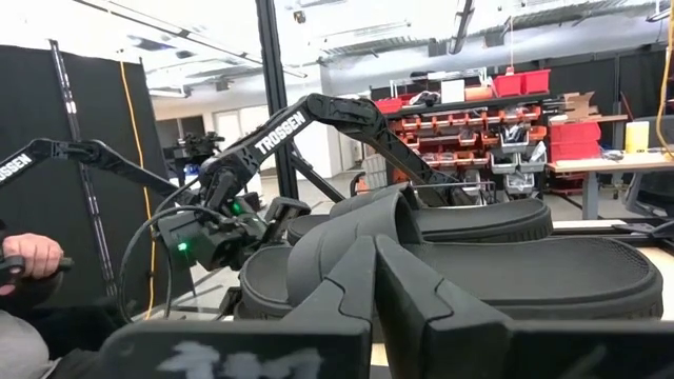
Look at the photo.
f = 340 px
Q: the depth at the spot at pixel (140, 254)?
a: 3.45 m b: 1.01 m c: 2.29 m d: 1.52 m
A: c
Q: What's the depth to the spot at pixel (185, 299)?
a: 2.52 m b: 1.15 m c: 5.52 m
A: a
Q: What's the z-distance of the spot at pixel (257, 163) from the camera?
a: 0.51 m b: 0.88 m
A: a
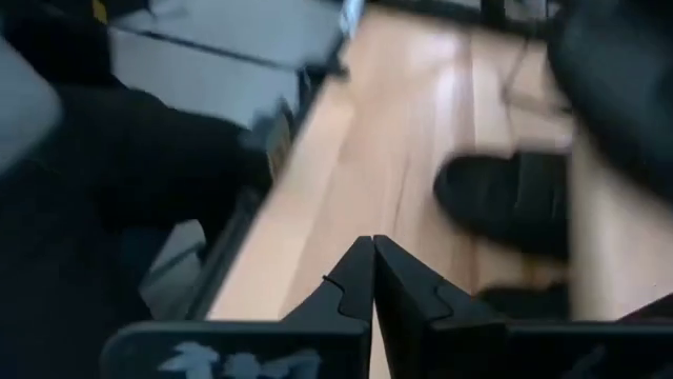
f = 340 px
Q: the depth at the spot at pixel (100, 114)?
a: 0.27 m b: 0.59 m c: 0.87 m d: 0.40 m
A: b
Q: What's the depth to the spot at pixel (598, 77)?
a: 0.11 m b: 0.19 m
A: b
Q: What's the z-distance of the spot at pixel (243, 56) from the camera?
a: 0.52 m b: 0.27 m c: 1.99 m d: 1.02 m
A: c
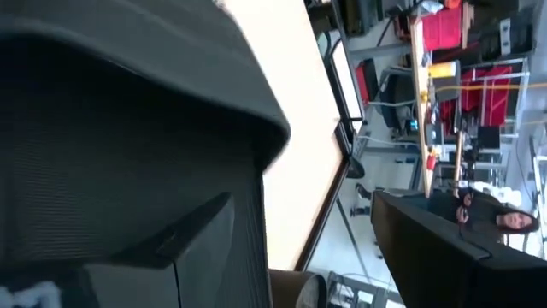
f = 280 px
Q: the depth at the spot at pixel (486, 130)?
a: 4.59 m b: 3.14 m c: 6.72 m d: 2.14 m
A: b
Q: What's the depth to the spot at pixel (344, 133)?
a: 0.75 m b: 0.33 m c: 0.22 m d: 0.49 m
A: a
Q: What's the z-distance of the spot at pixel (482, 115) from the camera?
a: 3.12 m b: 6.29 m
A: a
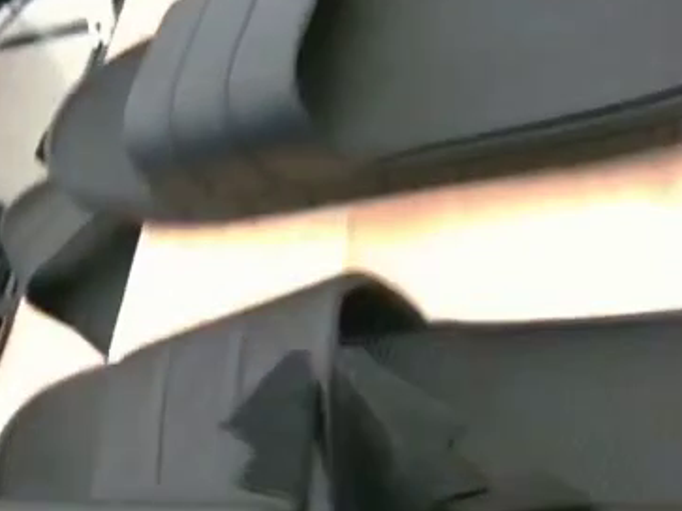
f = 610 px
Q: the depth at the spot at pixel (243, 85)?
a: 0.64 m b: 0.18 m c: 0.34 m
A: b
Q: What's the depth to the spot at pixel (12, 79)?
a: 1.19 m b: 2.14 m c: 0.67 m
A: b
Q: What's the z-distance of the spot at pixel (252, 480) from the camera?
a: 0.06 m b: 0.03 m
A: a
